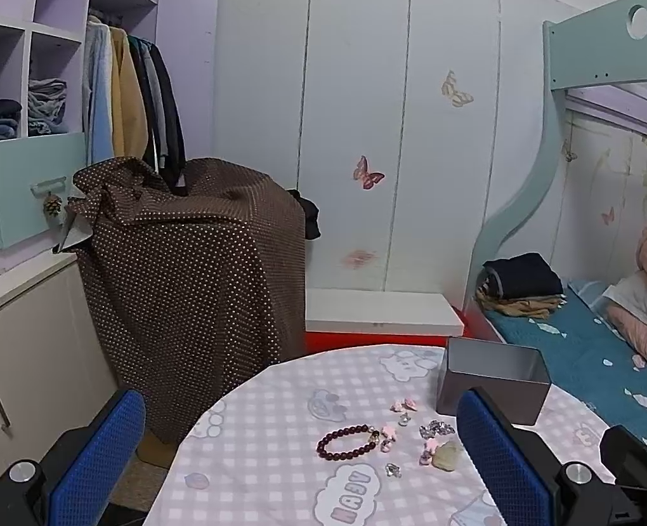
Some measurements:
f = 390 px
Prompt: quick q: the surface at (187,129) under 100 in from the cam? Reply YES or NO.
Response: YES

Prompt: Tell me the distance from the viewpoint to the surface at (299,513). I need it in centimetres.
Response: 31.2 cm

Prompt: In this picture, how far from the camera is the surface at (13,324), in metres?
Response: 0.580 m

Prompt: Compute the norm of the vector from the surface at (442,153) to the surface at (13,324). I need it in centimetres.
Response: 152.9 cm

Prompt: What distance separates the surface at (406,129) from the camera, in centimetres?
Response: 146.8 cm

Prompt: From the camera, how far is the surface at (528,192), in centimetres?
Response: 150.7 cm

